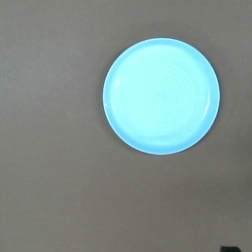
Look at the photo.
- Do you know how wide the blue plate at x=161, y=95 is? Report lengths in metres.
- 0.189 m.
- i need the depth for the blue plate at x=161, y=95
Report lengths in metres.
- 0.616 m.
